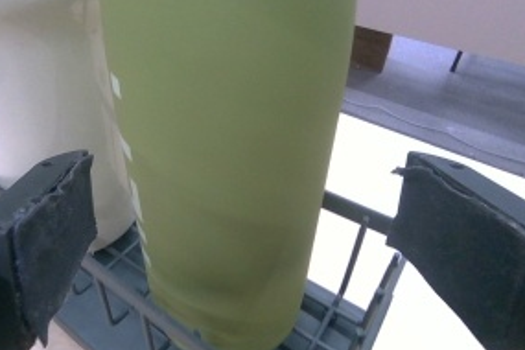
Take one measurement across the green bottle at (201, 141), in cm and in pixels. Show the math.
Real span ≈ 5.7 cm
Endpoints: (124, 141), (332, 141)
Apparent span = 332 - 124 = 208 px
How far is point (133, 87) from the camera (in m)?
0.101
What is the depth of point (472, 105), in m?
1.773
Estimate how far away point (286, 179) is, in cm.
10.9
